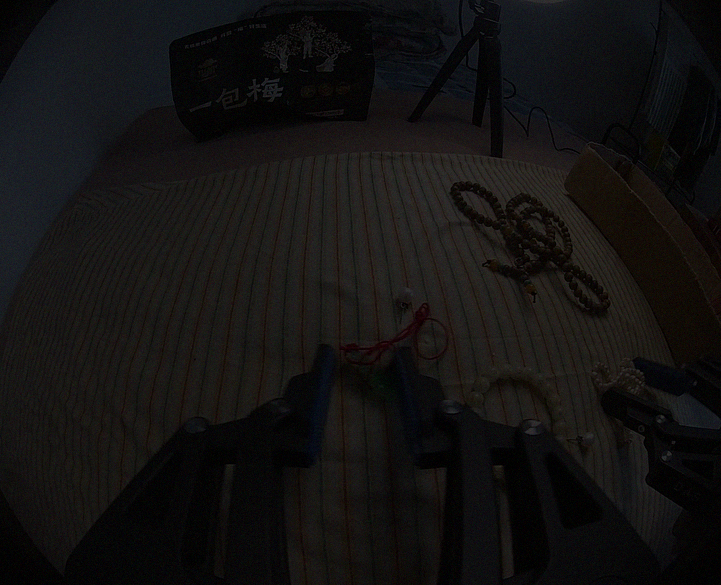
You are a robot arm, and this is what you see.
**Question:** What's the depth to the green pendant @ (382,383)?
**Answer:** 11.4 cm

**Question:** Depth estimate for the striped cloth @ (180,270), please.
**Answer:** 14.3 cm

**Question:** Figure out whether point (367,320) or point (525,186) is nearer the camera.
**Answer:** point (367,320)

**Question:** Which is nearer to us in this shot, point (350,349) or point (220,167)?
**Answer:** point (350,349)

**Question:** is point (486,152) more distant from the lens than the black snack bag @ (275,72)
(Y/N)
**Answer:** Y

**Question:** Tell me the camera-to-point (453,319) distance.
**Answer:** 13.7 cm

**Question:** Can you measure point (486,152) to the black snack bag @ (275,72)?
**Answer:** 25.6 cm

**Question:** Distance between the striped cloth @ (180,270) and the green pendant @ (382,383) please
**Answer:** 13.2 cm

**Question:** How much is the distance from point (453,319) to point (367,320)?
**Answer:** 4.4 cm

